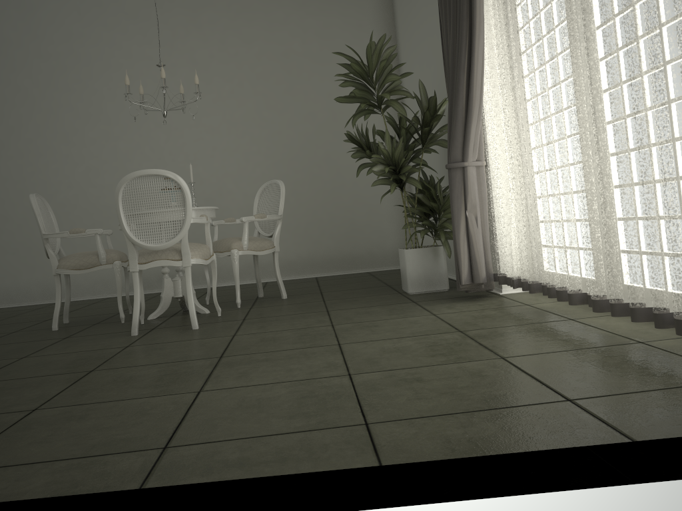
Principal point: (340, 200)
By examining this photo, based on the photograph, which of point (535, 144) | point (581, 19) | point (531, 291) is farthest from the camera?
point (531, 291)

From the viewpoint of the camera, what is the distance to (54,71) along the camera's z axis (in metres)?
6.98

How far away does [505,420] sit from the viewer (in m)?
1.65

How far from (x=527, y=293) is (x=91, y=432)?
302cm

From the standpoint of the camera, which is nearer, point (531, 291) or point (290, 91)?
point (531, 291)

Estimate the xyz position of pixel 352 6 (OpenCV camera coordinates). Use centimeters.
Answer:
(14, -239, 728)

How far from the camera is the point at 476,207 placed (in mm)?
4000

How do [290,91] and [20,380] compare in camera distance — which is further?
[290,91]

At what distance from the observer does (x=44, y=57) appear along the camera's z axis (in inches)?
275

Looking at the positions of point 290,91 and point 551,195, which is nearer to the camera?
point 551,195

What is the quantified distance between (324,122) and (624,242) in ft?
16.8

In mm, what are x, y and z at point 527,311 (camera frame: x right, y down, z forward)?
(1071, 640, 3384)

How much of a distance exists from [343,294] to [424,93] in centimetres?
182

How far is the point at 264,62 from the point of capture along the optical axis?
23.5 ft

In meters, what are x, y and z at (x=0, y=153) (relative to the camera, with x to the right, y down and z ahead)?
(-3.99, -0.55, 6.89)

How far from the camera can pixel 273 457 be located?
1.54m

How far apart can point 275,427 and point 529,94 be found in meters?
2.25

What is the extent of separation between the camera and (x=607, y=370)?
6.71 ft

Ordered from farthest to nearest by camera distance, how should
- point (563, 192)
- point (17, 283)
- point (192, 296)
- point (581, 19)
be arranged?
point (17, 283) → point (192, 296) → point (563, 192) → point (581, 19)

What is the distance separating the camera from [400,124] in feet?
16.6

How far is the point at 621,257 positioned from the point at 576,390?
2.77ft

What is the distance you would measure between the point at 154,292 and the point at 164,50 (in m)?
2.90

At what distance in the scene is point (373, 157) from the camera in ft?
15.6
